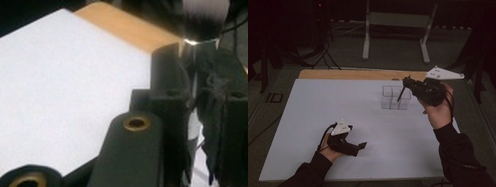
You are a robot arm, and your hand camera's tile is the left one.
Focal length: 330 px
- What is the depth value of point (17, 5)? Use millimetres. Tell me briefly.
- Along the camera's viewing axis, point (17, 5) is 1258mm out.
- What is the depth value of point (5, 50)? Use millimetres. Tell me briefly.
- Along the camera's viewing axis, point (5, 50) is 596mm out.
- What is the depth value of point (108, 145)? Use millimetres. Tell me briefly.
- Along the camera's viewing axis, point (108, 145) is 66mm out.
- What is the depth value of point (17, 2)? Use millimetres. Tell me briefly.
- Along the camera's viewing axis, point (17, 2) is 1251mm out.
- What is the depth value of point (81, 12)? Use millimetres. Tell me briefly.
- Along the camera's viewing axis, point (81, 12) is 717mm out.
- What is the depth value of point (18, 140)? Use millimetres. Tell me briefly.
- Along the camera's viewing axis, point (18, 140) is 450mm out.
